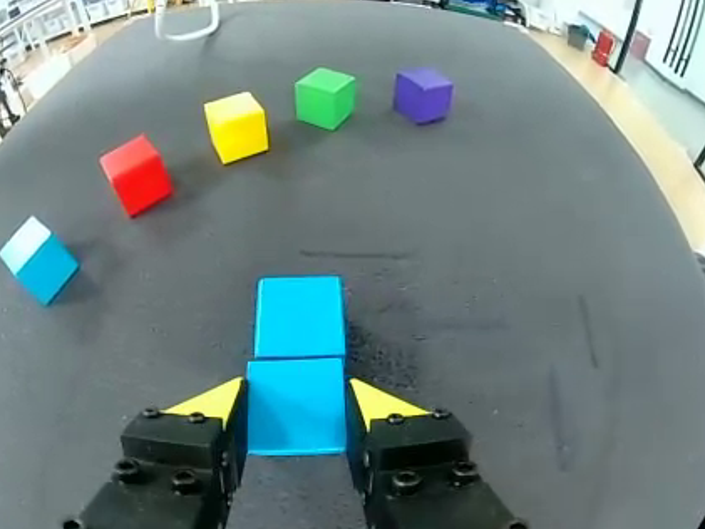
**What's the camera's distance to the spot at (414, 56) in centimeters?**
around 32 cm

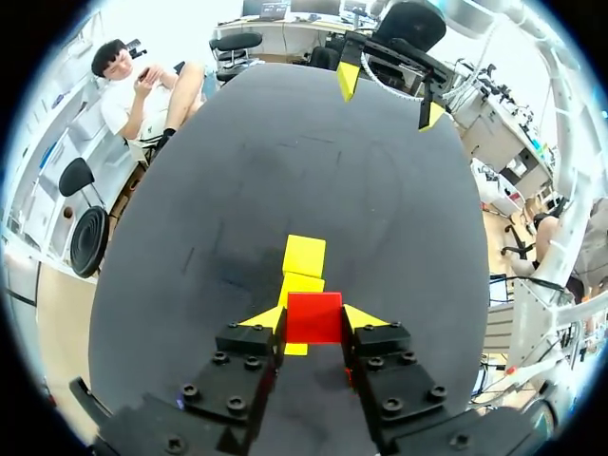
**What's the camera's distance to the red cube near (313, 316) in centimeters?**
around 10 cm

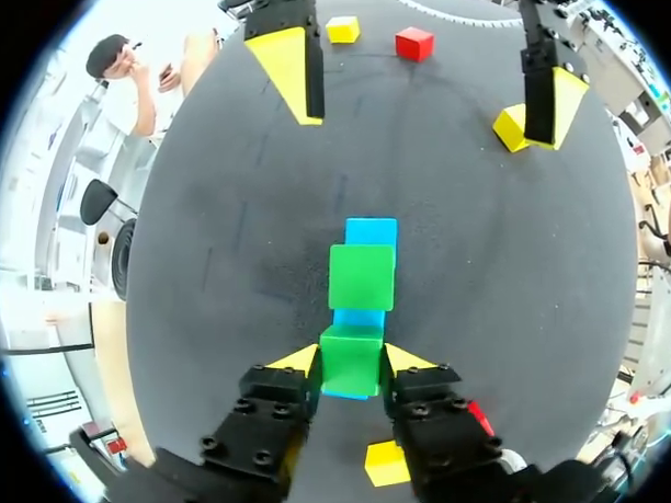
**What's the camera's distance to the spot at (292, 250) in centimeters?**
around 18 cm

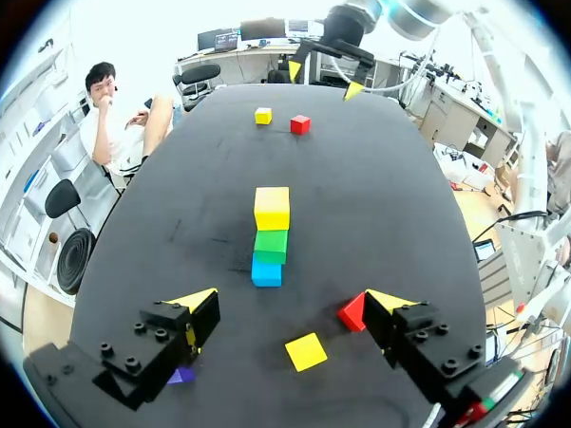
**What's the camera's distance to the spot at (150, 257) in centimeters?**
around 24 cm

